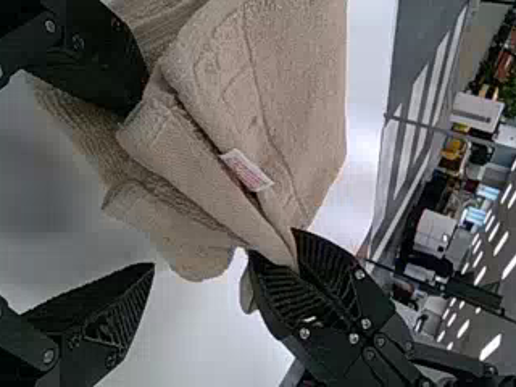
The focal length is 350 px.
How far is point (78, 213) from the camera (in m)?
0.179
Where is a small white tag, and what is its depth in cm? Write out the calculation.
Location: (249, 173)
Opposite edges: (227, 154), (265, 189)
Apparent size = sqrt((265 - 227)^2 + (189 - 154)^2) = 52 px
True size ≈ 2.4 cm
Distance = focal length * true size / apparent size = 350 * 2.4 / 52 = 16.2 cm
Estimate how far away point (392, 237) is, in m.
6.960
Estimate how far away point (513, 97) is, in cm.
888.1
